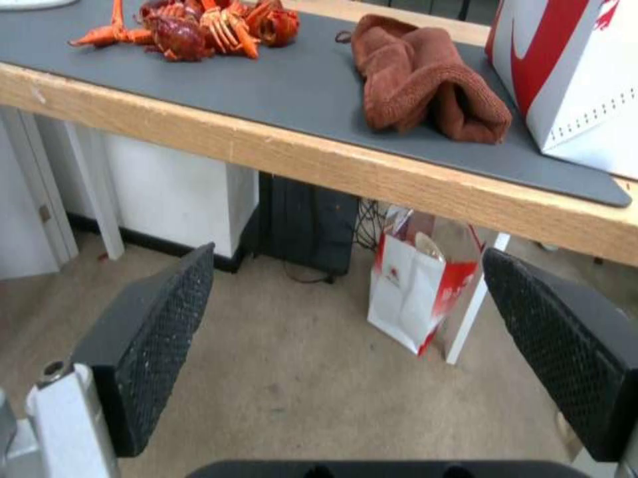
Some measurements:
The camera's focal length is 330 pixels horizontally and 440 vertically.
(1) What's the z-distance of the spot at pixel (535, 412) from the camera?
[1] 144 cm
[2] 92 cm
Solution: 2
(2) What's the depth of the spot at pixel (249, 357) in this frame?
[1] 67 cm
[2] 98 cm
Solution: 2
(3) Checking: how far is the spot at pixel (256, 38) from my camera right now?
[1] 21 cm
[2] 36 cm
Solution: 2
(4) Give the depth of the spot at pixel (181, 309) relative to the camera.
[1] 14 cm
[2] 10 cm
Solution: 2
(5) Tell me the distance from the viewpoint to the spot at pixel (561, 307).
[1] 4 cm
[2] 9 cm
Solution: 2
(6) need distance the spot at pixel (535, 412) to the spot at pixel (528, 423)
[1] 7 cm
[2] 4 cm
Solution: 2
